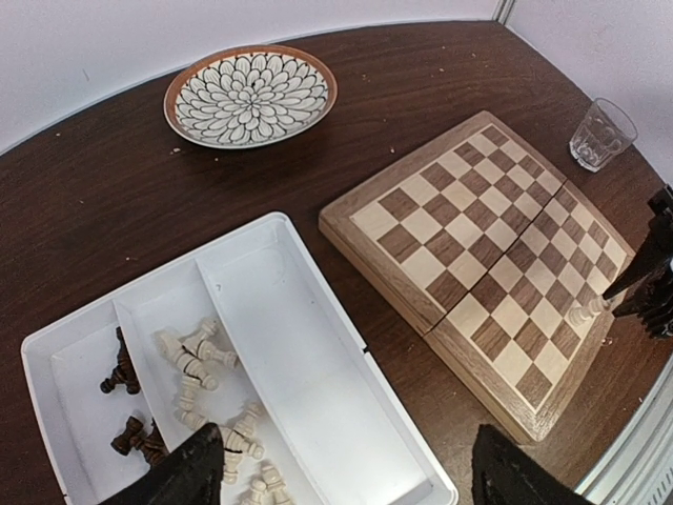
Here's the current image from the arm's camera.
how far ahead along the gripper direction is the board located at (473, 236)
(Unit: cm)
24.4
Which side would I find the board on relative to my fingers, left or right?
right
from the fingertips, is the white tray located at (342, 441) under 7.8 centimeters away
nope
